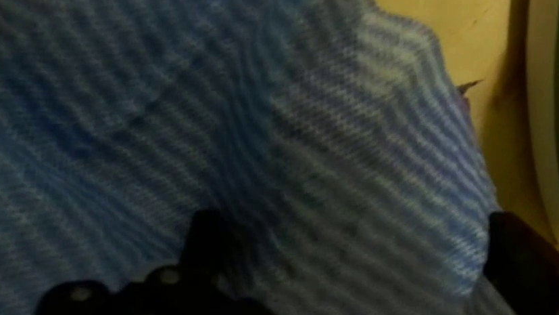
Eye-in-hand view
Given 8.7 inches, is the spot at pixel column 99, row 161 nearer the camera than that? (Y/N)
Answer:
Y.
what depth is the cloth near column 347, row 131 at
Answer:
5.4 inches.
So how far away from us is the spot at pixel column 201, row 132 in this picture?
Answer:
5.8 inches.
the spot at pixel column 331, row 59 further than 13 inches from cam
(Y/N)
Answer:
N.
Is the spot at pixel column 141, row 89 nearer than 10 inches to the camera or not? (Y/N)
Answer:
Y.
how far away is the spot at pixel column 105, row 148 from the cloth near column 347, row 131
Answer:
2.7 inches.
